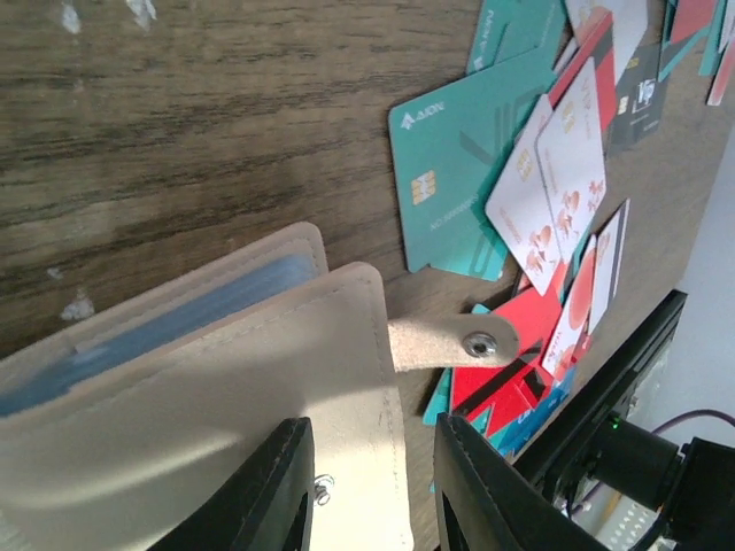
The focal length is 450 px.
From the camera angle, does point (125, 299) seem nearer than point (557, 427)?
Yes

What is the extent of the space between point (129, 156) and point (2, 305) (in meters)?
0.032

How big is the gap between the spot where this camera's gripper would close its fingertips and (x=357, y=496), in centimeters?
3.3

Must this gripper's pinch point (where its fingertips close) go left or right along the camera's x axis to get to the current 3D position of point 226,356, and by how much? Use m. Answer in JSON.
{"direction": "left", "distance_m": 0.027}

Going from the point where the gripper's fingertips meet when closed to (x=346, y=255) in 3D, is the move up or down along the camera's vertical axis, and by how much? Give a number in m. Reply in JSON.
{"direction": "up", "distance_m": 0.041}

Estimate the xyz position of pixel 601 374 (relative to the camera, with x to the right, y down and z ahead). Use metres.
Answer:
(0.224, 0.093, 0.438)

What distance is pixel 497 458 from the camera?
71mm

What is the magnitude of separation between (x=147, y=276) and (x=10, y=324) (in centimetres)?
2.3

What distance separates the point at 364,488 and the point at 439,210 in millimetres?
88

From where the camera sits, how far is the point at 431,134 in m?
0.135

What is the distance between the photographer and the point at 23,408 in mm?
74

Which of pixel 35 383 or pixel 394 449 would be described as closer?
pixel 35 383

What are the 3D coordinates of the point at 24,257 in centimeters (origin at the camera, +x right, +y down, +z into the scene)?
(-5.8, -0.4, 7.4)

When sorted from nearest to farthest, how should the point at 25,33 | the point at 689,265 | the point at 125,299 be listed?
the point at 25,33 < the point at 125,299 < the point at 689,265

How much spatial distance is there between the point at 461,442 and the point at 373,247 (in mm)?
71

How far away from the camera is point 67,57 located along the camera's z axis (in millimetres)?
70

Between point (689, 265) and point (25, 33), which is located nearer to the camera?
point (25, 33)

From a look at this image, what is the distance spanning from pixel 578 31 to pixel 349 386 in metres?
0.170

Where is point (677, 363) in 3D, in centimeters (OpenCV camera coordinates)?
(44.8, 12.3, 65.4)

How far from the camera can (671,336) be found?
0.622 m

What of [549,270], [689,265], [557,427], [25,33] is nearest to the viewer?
[25,33]

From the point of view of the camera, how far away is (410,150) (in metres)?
0.131

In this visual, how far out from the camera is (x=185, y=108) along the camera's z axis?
3.34 inches

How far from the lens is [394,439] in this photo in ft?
0.382

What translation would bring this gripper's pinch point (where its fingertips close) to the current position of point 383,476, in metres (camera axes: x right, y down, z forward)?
(0.002, 0.019, 0.026)

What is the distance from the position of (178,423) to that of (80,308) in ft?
0.093

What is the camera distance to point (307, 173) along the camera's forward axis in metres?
0.109
